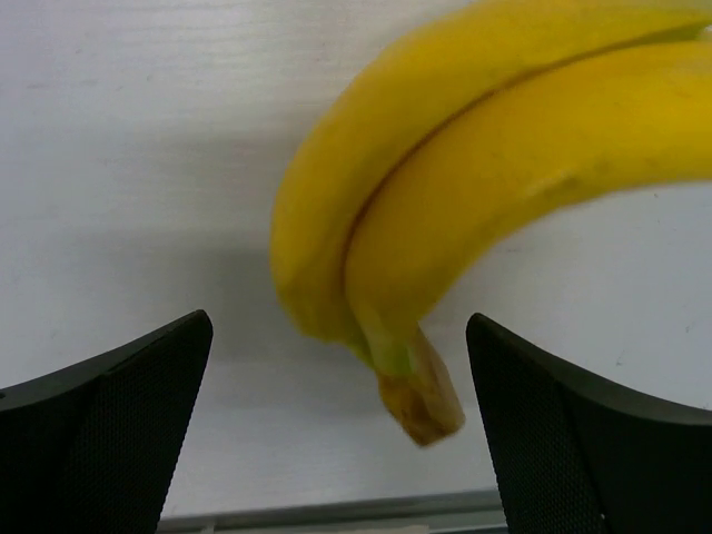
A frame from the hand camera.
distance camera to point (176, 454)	12 centimeters
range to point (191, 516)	23 centimeters
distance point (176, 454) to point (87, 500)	4 centimeters
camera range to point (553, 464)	9 centimeters
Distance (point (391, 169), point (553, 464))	8 centimeters
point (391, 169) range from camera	13 centimeters
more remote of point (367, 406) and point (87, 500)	point (367, 406)
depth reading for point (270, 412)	20 centimeters
